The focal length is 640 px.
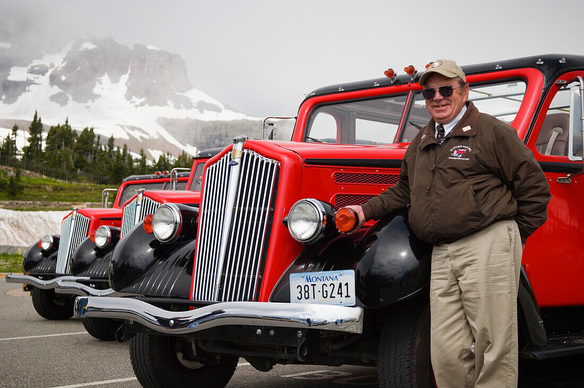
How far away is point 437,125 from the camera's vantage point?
121 inches

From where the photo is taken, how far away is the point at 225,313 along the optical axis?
3.01 m

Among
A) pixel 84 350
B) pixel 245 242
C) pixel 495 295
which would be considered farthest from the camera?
pixel 84 350

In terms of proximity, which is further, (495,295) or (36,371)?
(36,371)

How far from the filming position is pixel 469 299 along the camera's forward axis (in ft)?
9.14

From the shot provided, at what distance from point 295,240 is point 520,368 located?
269cm

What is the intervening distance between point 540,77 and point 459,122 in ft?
4.70

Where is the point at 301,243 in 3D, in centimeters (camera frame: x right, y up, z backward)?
(5, -26, -335)

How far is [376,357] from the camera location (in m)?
3.19

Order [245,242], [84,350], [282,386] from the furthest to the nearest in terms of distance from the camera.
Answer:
1. [84,350]
2. [282,386]
3. [245,242]

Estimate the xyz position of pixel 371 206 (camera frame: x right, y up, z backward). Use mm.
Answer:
(403, -64, -3229)

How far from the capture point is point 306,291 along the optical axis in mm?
3084

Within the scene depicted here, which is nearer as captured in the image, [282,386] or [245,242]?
[245,242]

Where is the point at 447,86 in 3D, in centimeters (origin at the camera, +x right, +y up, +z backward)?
(72, 49, -296)

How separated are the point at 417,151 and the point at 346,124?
2.14 meters

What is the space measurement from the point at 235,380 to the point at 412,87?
253 cm

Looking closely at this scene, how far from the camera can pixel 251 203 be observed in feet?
11.5

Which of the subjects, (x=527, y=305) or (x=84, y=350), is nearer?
(x=527, y=305)

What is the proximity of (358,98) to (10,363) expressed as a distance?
364 centimetres

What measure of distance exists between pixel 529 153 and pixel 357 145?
157 centimetres

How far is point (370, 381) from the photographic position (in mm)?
4762

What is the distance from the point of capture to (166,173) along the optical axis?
1056 centimetres

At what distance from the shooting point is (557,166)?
12.7ft
